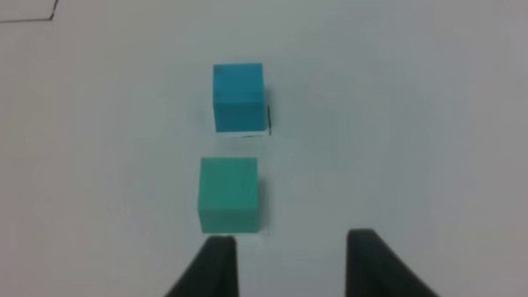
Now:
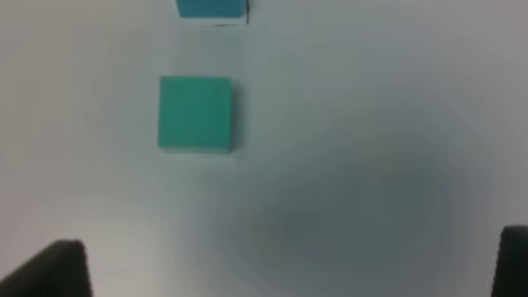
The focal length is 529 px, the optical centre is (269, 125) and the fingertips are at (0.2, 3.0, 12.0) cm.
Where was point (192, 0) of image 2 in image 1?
[227, 109]
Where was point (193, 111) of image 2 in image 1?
[227, 182]
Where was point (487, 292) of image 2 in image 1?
out of view
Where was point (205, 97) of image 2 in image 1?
[236, 170]
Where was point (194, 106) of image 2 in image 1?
[228, 178]
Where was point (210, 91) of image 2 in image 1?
[241, 166]
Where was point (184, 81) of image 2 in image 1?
[220, 160]
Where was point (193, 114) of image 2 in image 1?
[227, 183]
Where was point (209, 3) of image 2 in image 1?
[239, 112]
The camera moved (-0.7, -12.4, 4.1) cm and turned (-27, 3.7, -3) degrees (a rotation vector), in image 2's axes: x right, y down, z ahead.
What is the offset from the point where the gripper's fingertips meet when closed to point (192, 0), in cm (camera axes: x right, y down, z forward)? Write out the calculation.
In image 1: (227, 109)
Lens distortion: small
With the camera's turn undone = (227, 109) rotated by (27, -3.7, 3) degrees = (192, -170)
Disparity in y = -170 − 0 = -170 px
Pixels from centre = -170 − 125 = -295 px
Depth = (focal length × move down − pixels from centre × move ahead) / disparity = (529 × (-12.4) − (-295) × 4.1) / (-170) = (-6559.6 − (-1209.5)) / (-170) = -5350.1 / (-170) = 31.5 cm
Right of the camera = (x − centre x) × depth / focal length = (192 − 269) × 31.5 / 529 = -4.6 cm
Down from the camera = (y − centre y) × depth / focal length = (0 − 125) × 31.5 / 529 = -7.4 cm
From the fingertips = (right, down, depth) − fingertips = (-4.6, -7.4, 31.5) − (0.2, 3.0, 12.0) = (-4.8, -10.4, 19.5) cm
Between the fingers? no
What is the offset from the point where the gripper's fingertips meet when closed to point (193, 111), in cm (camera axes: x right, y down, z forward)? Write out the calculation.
In image 1: (227, 182)
Lens distortion: small
With the camera's turn undone = (227, 182) rotated by (27, -3.7, 3) degrees = (192, -81)
Disparity in y = -81 − 111 = -192 px
Pixels from centre = -81 − 125 = -206 px
Depth = (focal length × move down − pixels from centre × move ahead) / disparity = (529 × (-12.4) − (-206) × 4.1) / (-192) = (-6559.6 − (-844.6)) / (-192) = -5715 / (-192) = 29.8 cm
Right of the camera = (x − centre x) × depth / focal length = (193 − 269) × 29.8 / 529 = -4.3 cm
Down from the camera = (y − centre y) × depth / focal length = (111 − 125) × 29.8 / 529 = -0.8 cm
From the fingertips = (right, down, depth) − fingertips = (-4.3, -0.8, 29.8) − (0.2, 3.0, 12.0) = (-4.5, -3.8, 17.8) cm
Between the fingers? no
